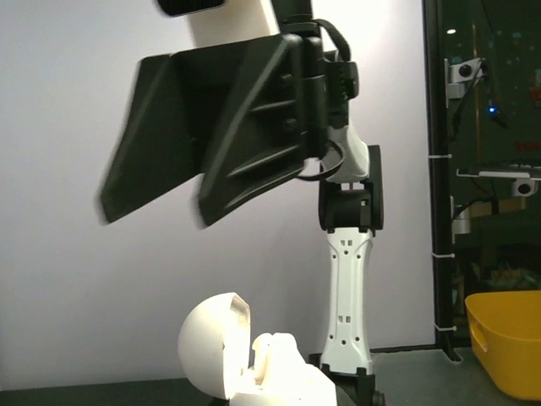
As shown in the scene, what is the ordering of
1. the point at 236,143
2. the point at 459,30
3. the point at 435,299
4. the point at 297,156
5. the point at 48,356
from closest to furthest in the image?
1. the point at 236,143
2. the point at 297,156
3. the point at 459,30
4. the point at 435,299
5. the point at 48,356

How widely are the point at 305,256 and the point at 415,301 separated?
0.852ft

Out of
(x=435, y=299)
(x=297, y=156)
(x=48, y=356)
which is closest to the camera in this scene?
(x=297, y=156)

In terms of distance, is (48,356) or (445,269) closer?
(445,269)

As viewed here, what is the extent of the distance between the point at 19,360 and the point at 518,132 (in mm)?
2683

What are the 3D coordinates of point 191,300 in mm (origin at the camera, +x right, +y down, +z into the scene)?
(-172, 214, 809)

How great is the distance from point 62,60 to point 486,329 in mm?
967

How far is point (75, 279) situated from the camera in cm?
81.8

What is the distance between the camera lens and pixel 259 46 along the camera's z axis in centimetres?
17.0

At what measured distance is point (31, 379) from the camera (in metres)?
0.843

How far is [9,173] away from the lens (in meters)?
0.802

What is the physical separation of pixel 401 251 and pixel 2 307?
889mm

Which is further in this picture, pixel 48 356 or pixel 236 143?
pixel 48 356

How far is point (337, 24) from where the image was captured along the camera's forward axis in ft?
2.422

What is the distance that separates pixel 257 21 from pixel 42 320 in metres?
0.888

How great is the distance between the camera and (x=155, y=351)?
2.699 feet

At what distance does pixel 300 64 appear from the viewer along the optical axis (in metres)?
0.180

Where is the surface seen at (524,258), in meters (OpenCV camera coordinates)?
(1.709, 0.372, 2.391)

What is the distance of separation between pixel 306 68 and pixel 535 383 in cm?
65.6

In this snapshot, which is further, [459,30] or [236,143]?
[459,30]

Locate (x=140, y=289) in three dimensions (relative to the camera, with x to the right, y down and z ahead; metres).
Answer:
(-0.283, 0.190, 0.812)

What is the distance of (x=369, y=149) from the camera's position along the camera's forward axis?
1.747 ft

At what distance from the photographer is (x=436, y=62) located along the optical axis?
2.341 feet
